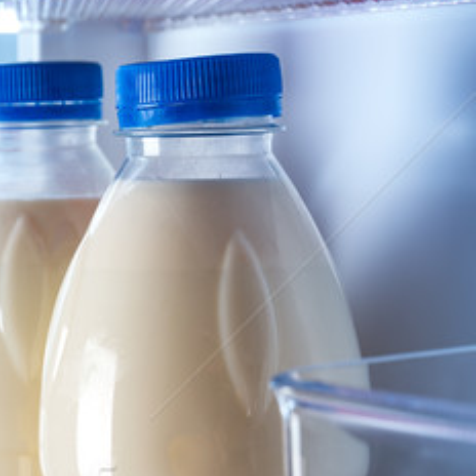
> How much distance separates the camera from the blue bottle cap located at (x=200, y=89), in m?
I'd say 0.614m.
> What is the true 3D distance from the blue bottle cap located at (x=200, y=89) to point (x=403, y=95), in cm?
Looks like 7.6cm.
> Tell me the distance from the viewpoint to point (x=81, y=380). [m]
It's roughly 0.636m from the lens.
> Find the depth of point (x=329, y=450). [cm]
It's about 57.5cm away.
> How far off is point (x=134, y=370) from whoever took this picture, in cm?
Roughly 62.9cm from the viewpoint.
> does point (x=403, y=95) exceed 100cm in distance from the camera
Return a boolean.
false
